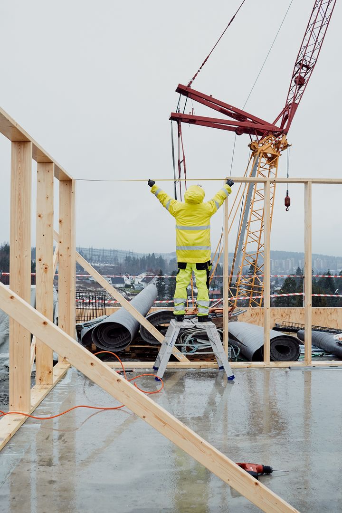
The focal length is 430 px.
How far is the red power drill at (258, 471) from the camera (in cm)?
292.8
